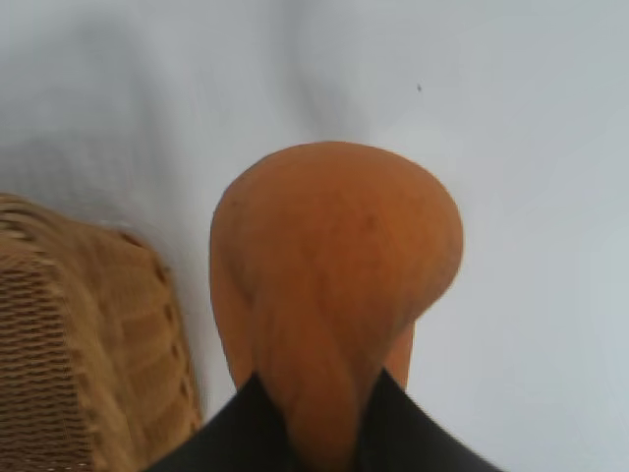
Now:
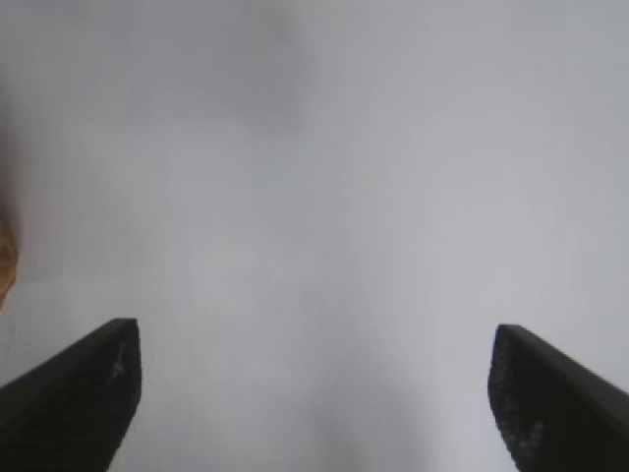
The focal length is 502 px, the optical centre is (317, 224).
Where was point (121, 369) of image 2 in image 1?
on the gripper
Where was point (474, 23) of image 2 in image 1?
out of view
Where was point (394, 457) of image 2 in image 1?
out of view
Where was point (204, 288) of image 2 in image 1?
out of view
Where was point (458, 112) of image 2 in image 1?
out of view
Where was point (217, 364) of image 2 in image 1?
out of view
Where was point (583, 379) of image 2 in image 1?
on the gripper
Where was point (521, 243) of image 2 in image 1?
out of view
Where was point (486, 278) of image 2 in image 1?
out of view
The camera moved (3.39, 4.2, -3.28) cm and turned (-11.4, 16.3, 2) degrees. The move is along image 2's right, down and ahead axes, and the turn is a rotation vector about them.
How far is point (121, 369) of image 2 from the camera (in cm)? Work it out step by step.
In image 1: it moves with the camera, so can't triangulate
Depth by eye ~ 10.9 cm
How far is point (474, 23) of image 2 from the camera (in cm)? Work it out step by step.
In image 1: out of view, so can't triangulate
Depth by eye ~ 25.5 cm
